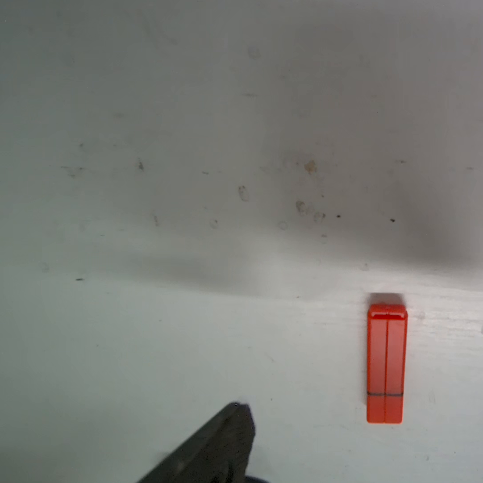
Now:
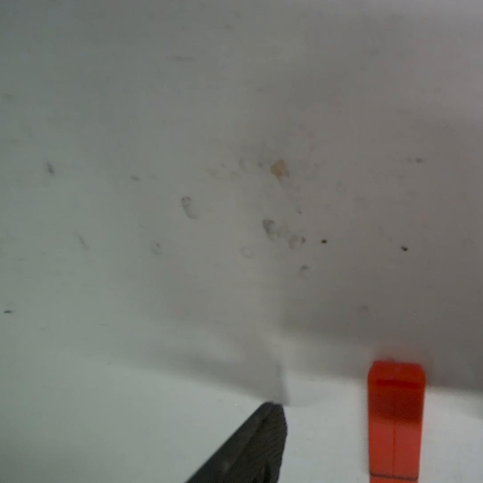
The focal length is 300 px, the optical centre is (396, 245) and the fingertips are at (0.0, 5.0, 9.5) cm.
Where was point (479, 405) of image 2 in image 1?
[446, 334]
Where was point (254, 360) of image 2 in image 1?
[283, 309]
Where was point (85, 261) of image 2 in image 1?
[156, 235]
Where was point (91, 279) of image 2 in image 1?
[158, 249]
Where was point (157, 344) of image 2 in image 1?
[205, 300]
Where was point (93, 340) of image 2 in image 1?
[150, 300]
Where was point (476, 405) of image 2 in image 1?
[444, 334]
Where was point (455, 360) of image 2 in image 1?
[429, 300]
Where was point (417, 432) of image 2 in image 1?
[402, 357]
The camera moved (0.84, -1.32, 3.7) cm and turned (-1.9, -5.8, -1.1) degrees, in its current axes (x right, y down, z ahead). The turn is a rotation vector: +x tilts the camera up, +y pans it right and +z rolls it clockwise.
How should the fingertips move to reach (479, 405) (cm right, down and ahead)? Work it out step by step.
Match in image 1: (446, 334)
Lens distortion: small
Corrected for the turn = (446, 334) rotated by (1.9, 5.8, 1.1) degrees = (476, 326)
Parallax in y = 326 - 405 = -79 px
Pixels from centre = 326 - 245 = 81 px
Depth = (focal length * move down - pixels from centre * move ahead) / parallax = (300 * (-1.32) - 81 * 3.7) / (-79) = (-396 - 299.7) / (-79) = -695.7 / (-79) = 8.8 cm
Right of the camera: about 2.5 cm
Down from the camera: about 4.4 cm
From the fingertips = (right, down, depth) - fingertips = (2.5, 4.4, 8.8) - (0.0, 5.0, 9.5) = (2.5, -0.6, -0.7) cm
If I closed now, would that point be between the fingertips? maybe
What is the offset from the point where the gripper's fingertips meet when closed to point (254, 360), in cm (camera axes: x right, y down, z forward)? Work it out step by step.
Match in image 1: (283, 309)
Lens distortion: small
Corrected for the turn = (283, 309) rotated by (1.9, 5.8, 1.1) degrees = (316, 295)
Parallax in y = 295 - 360 = -65 px
Pixels from centre = 295 - 245 = 50 px
Depth = (focal length * move down - pixels from centre * move ahead) / parallax = (300 * (-1.32) - 50 * 3.7) / (-65) = (-396 - 185) / (-65) = -581 / (-65) = 8.9 cm
Right of the camera: about -4.2 cm
Down from the camera: about 3.2 cm
From the fingertips = (right, down, depth) - fingertips = (-4.2, 3.2, 8.9) - (0.0, 5.0, 9.5) = (-4.2, -1.8, -0.6) cm
If I closed now, would that point be between the fingertips? no
